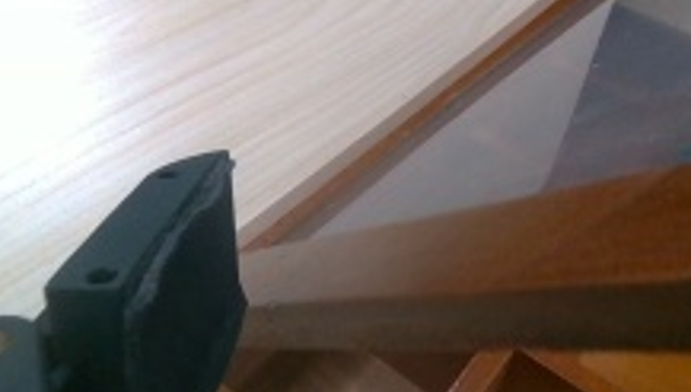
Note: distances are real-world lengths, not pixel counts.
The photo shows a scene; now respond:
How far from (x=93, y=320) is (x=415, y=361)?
0.549 ft

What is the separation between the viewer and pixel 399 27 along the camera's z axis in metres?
0.384

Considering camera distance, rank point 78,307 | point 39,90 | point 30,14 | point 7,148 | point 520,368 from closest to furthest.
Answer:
point 78,307 → point 520,368 → point 7,148 → point 39,90 → point 30,14

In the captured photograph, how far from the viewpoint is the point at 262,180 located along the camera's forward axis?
0.293 m

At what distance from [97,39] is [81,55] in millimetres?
16

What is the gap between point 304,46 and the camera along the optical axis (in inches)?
14.30

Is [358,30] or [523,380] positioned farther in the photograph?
[358,30]

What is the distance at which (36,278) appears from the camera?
9.90 inches

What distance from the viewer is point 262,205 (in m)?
0.282

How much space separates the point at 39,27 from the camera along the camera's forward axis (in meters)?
0.357

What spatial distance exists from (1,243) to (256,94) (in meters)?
0.128

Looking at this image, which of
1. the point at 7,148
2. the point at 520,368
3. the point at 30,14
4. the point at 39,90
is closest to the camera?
the point at 520,368

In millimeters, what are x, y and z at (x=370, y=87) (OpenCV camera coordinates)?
(13, -54, 343)

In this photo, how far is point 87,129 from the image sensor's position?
0.307 m

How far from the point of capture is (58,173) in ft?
0.939

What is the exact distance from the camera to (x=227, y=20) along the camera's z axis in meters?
0.373

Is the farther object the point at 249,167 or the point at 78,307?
the point at 249,167

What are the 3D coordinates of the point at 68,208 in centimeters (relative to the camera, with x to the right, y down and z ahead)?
(-10.7, 0.5, 27.4)

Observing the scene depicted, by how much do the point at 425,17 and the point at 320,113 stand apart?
4.34 inches

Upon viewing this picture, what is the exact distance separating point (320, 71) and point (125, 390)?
0.942 feet

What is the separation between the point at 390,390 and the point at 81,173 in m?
0.154

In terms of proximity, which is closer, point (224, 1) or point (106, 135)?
point (106, 135)

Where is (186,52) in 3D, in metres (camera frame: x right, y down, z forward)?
(-0.080, -0.073, 0.350)
